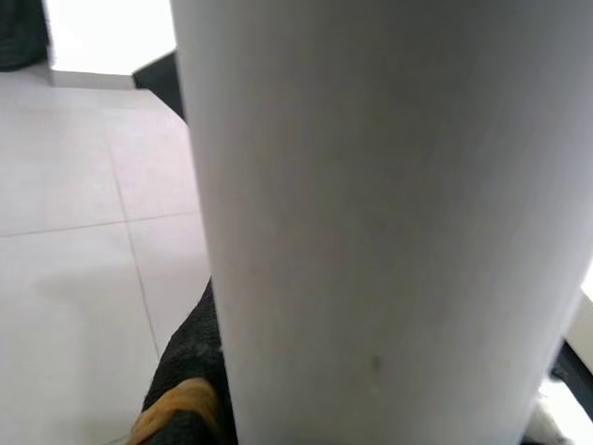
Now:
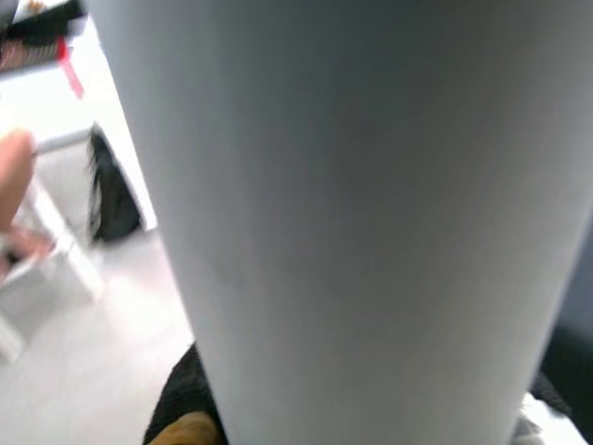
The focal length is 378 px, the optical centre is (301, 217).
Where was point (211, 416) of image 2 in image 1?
on the gripper
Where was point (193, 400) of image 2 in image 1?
on the gripper
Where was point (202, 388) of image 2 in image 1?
on the gripper
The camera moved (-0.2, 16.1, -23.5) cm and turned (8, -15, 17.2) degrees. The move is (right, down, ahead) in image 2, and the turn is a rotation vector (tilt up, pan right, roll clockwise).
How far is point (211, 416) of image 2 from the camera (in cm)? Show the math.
Same point in image 1: it moves with the camera, so can't triangulate
Depth ~ 6.8 cm
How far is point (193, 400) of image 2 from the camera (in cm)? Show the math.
Same point in image 1: it moves with the camera, so can't triangulate
Depth ~ 6.9 cm
